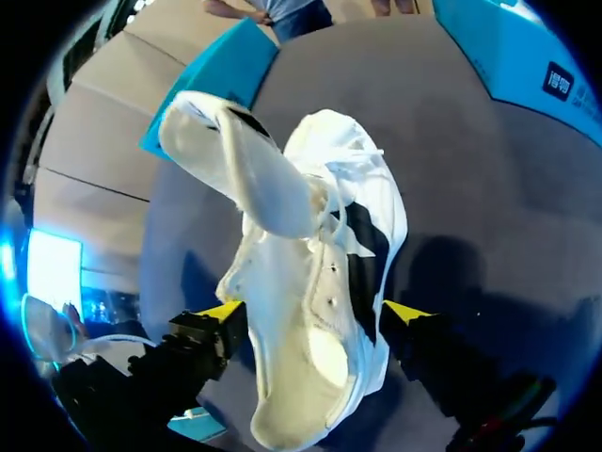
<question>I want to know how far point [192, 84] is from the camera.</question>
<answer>20.5 centimeters</answer>
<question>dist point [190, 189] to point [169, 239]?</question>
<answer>14.5 centimeters</answer>
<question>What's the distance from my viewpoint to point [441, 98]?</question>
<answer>16.1 centimeters</answer>
